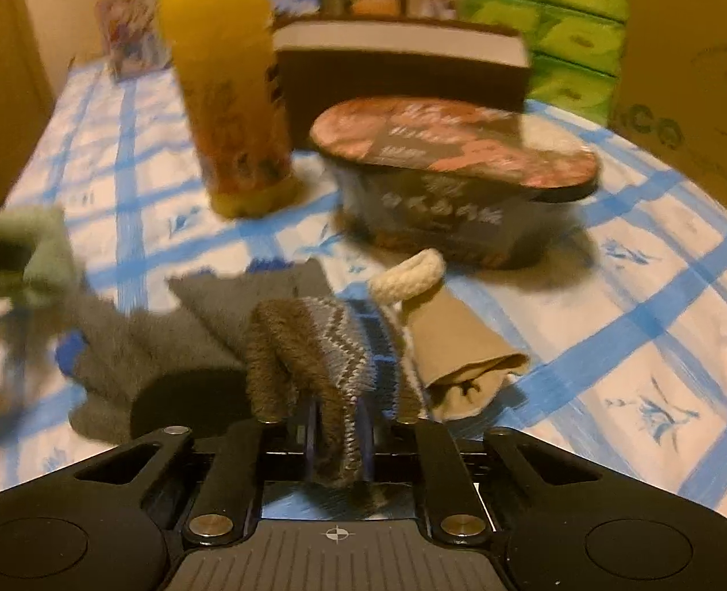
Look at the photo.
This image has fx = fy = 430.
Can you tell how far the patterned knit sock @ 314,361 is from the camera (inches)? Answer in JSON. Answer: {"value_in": 5.4}
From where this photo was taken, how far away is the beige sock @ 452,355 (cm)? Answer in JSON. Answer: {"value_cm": 21.4}
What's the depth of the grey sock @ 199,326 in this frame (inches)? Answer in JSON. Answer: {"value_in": 9.7}
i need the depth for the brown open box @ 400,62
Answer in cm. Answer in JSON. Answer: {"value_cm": 34.6}
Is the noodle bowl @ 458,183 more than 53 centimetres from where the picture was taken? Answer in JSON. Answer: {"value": false}
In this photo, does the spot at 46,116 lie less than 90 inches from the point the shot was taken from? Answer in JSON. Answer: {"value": true}
